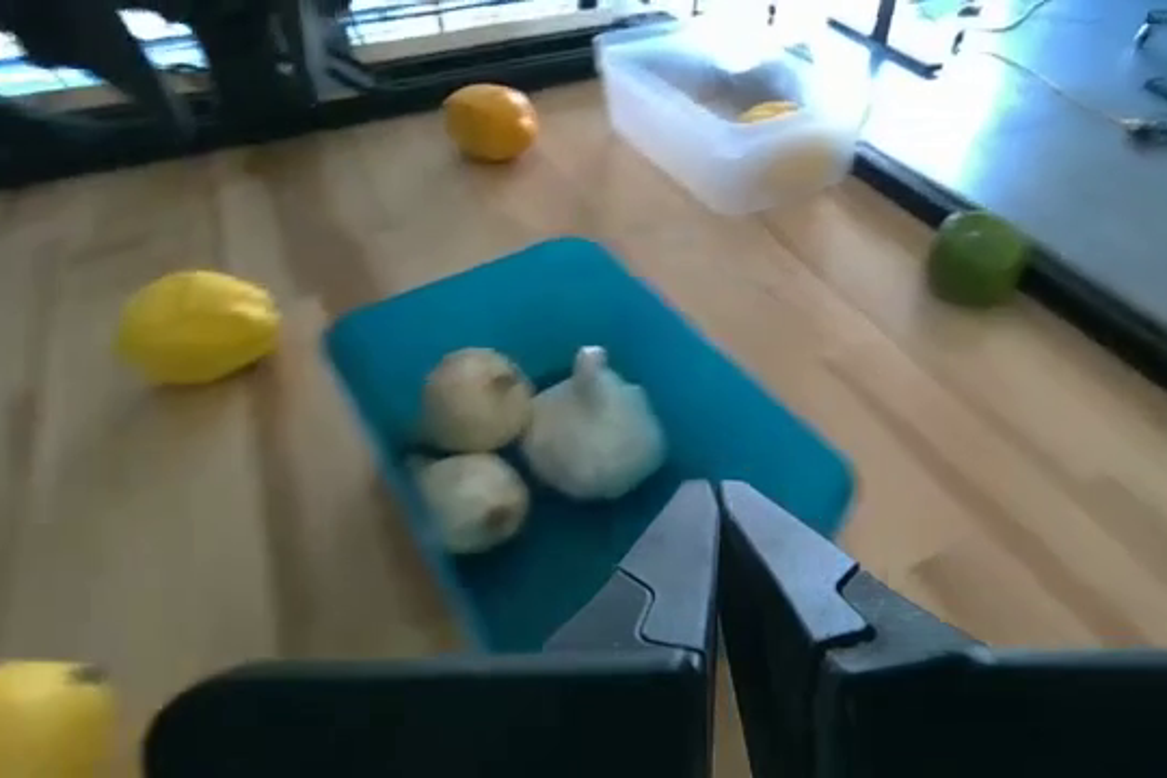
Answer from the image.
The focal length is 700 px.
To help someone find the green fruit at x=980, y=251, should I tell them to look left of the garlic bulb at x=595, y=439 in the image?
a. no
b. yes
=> a. no
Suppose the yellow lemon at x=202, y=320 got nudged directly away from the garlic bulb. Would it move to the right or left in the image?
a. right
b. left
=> b. left
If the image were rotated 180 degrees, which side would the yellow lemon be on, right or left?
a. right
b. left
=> a. right
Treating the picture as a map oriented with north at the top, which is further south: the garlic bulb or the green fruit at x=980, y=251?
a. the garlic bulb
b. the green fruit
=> a. the garlic bulb
